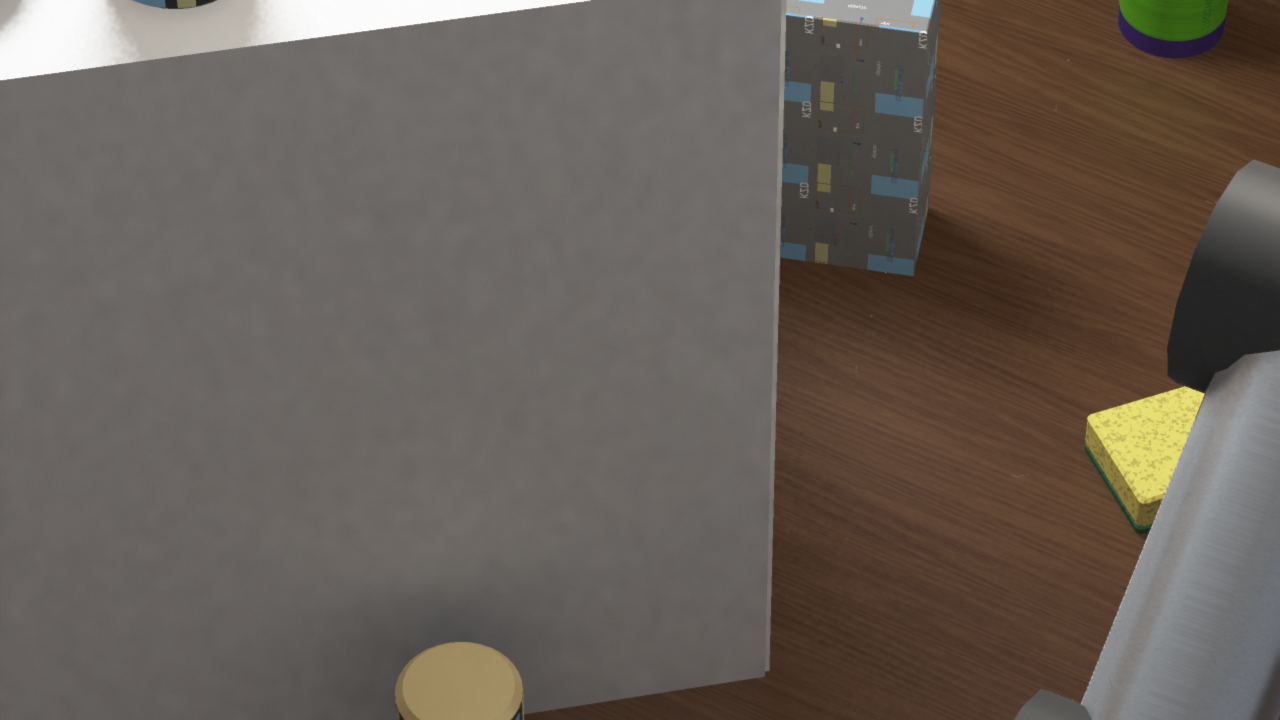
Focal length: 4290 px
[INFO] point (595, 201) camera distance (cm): 208
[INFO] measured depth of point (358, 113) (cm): 201
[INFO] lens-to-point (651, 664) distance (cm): 235
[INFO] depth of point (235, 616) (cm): 225
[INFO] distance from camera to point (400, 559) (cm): 224
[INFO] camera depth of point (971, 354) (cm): 254
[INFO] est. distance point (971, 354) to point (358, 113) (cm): 63
